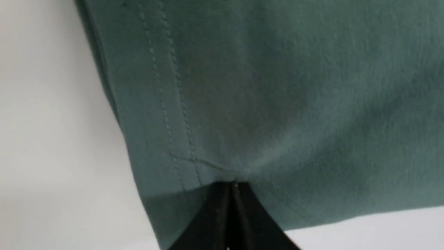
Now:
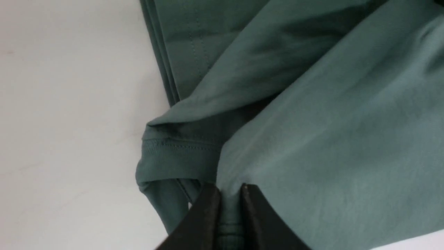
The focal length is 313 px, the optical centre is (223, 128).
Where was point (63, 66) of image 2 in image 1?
out of view
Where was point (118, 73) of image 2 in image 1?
out of view
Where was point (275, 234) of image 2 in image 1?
on the gripper
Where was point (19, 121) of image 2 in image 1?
out of view
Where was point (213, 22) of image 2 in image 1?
out of view
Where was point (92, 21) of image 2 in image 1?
out of view
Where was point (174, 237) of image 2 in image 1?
on the gripper
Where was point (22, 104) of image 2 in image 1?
out of view
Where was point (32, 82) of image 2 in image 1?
out of view
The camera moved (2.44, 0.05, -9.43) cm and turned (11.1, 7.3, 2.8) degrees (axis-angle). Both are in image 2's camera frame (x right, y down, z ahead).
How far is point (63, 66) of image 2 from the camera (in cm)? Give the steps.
Match in image 1: out of view, so can't triangulate
Estimated depth ≈ 18.5 cm
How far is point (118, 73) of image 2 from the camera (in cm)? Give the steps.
Match in image 1: out of view, so can't triangulate
Estimated depth ≈ 18.9 cm
